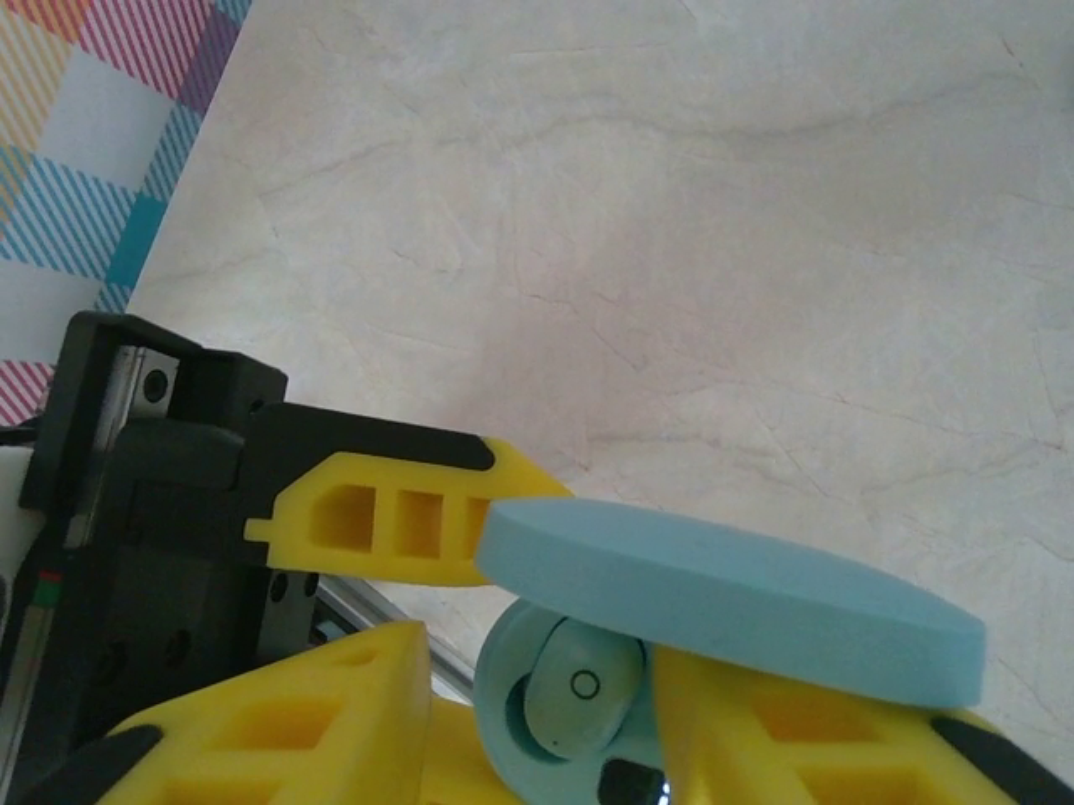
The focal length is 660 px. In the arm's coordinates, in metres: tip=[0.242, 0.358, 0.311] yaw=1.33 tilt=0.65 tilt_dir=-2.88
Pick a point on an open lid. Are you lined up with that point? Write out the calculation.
Open lid: at (739, 604)
Where the gripper would land if it went straight down: (549, 646)
Error right in the picture ≈ 0.029 m
Error up in the picture ≈ 0.012 m
Picture right, in the arm's axes = (cos(yaw), sin(yaw)) = (cos(1.33), sin(1.33)) = (0.238, 0.971)
Picture up, in the arm's axes = (-sin(yaw), cos(yaw)) = (-0.971, 0.238)
Move = error right × picture right + error up × picture up = 0.029 × (0.238, 0.971) + 0.012 × (-0.971, 0.238) = (-0.005, 0.031) m
Target = tip + move = (0.242, 0.358) + (-0.005, 0.031) = (0.237, 0.389) m
Distance to move = √((-0.005)² + 0.031²) = 0.031 m
Lined up (within 0.02 m)? 0.031 ≥ 0.02, so no
